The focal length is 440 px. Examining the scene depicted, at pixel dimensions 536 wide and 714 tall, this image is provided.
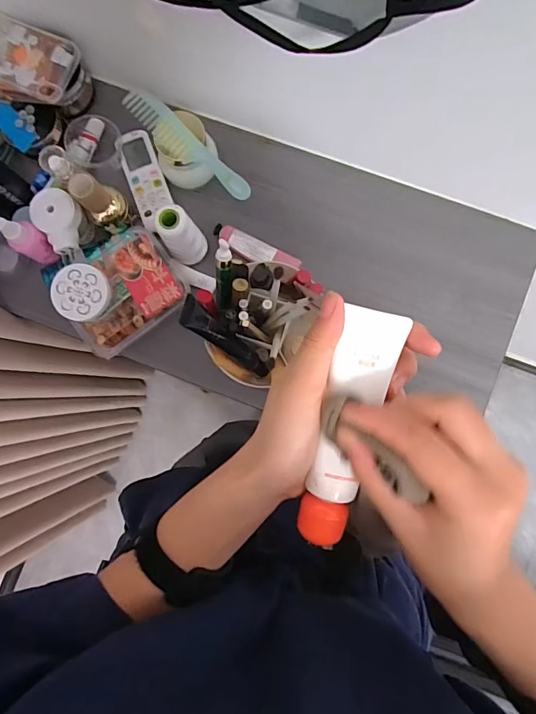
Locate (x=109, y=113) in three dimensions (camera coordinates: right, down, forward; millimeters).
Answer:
(-219, -336, 607)

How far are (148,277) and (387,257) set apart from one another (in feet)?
1.06

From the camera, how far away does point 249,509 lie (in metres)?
0.25

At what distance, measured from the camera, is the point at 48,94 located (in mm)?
535

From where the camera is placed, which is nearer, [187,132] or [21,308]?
[187,132]

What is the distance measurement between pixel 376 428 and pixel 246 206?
479 millimetres

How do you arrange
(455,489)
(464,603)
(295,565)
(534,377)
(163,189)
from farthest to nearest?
(534,377) → (163,189) → (295,565) → (464,603) → (455,489)

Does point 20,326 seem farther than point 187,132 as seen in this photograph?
Yes

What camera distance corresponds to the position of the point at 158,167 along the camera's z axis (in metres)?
0.60

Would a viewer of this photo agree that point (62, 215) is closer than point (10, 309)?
Yes

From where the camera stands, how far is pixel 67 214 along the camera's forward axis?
535 mm

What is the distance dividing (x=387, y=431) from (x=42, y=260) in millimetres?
525

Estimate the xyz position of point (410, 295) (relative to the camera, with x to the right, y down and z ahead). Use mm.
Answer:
(196, -86, 608)

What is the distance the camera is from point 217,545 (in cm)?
25.3

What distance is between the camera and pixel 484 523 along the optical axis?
0.19m

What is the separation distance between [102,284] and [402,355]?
0.36 meters

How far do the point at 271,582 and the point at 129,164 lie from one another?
545mm

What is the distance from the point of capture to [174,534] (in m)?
0.26

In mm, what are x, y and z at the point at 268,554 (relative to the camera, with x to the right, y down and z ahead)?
(0, 140, 311)

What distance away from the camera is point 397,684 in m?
0.25

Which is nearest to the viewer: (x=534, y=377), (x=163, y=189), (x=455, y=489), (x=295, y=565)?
(x=455, y=489)

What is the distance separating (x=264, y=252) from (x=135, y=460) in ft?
3.18

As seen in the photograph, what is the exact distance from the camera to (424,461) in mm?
200
